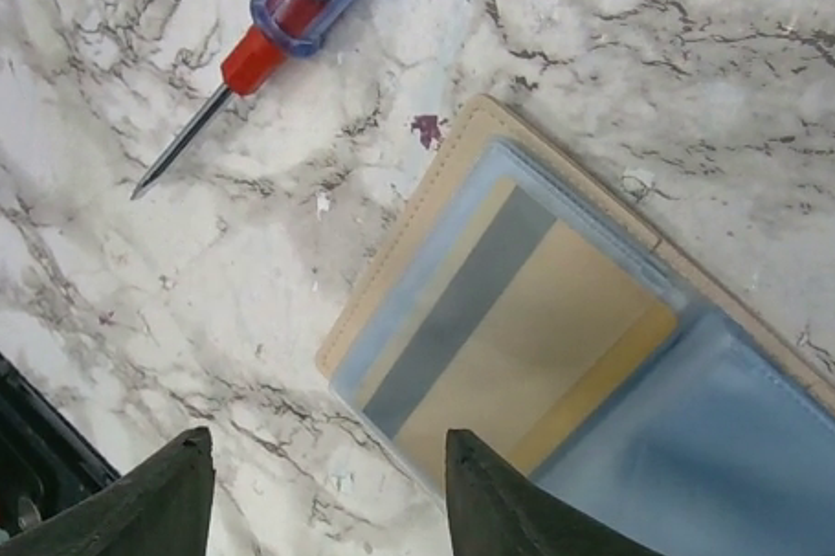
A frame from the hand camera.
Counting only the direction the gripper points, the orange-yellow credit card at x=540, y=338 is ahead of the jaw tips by 36 mm.
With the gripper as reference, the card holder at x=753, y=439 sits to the right.
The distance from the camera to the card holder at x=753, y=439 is 150 mm.
